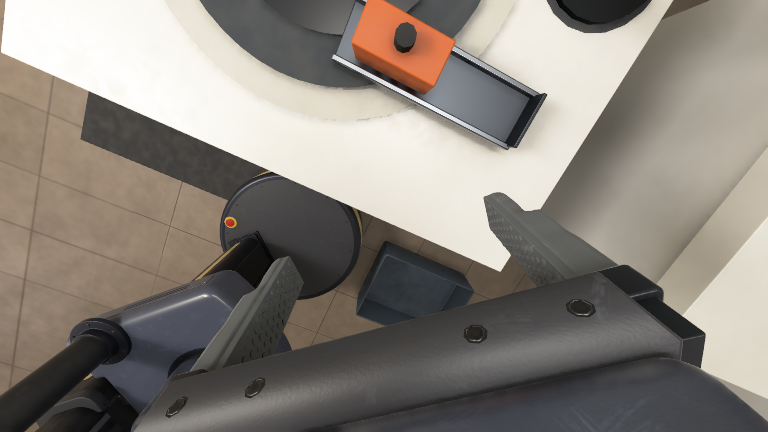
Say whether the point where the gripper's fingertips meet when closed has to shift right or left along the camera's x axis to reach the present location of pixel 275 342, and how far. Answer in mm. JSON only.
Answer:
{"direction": "left", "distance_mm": 50}

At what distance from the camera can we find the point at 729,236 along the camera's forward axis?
418 mm

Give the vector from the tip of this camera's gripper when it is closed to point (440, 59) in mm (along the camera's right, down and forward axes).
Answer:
(58, -182, 142)

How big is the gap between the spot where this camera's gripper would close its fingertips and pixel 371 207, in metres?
0.275

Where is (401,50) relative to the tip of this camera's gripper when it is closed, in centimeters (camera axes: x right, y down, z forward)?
(1.6, -18.6, 13.2)

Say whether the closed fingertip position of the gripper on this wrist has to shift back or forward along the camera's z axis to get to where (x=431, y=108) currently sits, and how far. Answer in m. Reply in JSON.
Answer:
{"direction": "forward", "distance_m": 0.205}

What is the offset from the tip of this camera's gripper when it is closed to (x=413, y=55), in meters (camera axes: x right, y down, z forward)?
(0.029, -0.185, 0.140)

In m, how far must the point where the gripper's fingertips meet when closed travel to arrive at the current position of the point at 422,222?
0.288

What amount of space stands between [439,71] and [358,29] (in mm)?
95

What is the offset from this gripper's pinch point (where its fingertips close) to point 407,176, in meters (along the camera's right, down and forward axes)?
(0.033, -0.074, 0.261)

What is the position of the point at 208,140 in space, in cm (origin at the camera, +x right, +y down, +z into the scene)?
(-24.8, -10.7, 39.3)

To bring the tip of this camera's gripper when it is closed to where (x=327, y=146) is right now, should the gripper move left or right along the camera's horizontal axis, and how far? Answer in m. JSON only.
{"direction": "left", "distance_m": 0.083}

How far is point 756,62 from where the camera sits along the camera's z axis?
1.595 ft

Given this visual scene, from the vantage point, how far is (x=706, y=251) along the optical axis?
1.429 ft

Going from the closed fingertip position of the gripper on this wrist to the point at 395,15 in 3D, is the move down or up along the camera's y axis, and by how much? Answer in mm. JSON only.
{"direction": "up", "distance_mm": 220}

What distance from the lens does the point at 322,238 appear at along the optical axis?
115.9cm

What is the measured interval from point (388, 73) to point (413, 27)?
7.6 centimetres

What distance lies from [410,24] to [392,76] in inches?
3.18

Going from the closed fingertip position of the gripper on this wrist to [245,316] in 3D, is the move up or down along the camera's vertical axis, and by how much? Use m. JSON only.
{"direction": "down", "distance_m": 0.027}

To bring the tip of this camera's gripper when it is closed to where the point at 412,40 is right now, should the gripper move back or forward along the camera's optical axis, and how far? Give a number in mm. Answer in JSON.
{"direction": "forward", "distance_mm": 118}
